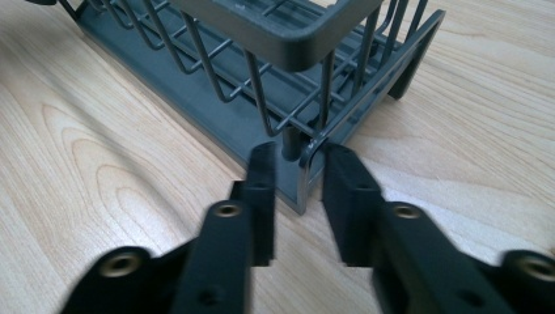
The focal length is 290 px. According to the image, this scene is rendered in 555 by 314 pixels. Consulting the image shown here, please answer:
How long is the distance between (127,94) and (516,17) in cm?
26.9

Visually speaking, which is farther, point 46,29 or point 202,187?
point 46,29

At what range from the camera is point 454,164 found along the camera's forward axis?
14.7cm

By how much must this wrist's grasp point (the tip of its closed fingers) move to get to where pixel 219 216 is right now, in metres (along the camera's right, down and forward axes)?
(-0.023, 0.008, -0.044)

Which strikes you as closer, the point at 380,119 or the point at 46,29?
the point at 380,119

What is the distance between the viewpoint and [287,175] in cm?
12.3

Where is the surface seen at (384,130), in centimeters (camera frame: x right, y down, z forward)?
(6.0, -1.5, 16.0)

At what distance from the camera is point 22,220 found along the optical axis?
0.509ft

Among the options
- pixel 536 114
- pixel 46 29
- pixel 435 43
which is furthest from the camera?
pixel 46 29

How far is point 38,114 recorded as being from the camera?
0.627 feet

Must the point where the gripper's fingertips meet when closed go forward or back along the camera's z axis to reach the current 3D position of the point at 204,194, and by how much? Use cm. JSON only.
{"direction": "forward", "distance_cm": 4.0}

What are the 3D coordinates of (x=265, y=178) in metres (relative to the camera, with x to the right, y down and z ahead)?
(-0.003, 0.006, 0.081)

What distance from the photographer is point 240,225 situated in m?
0.065

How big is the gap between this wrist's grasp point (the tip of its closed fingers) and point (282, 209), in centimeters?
3.8

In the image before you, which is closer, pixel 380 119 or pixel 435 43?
pixel 380 119

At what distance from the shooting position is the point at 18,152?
0.582ft

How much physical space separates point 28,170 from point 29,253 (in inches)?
2.07

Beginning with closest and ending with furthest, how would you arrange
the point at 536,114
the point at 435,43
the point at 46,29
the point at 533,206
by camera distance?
the point at 533,206 < the point at 536,114 < the point at 435,43 < the point at 46,29

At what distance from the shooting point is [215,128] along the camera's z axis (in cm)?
15.3

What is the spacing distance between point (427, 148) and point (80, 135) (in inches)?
8.15

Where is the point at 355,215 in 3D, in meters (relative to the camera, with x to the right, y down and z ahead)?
(0.020, 0.015, 0.074)

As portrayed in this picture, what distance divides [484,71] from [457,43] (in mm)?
27

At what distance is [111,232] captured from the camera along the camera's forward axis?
0.147 metres

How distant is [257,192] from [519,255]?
0.191 feet

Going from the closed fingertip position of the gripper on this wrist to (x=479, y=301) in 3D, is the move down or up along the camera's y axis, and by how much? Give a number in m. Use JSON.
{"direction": "down", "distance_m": 0.017}

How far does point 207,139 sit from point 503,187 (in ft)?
0.517

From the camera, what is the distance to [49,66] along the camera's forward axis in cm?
21.3
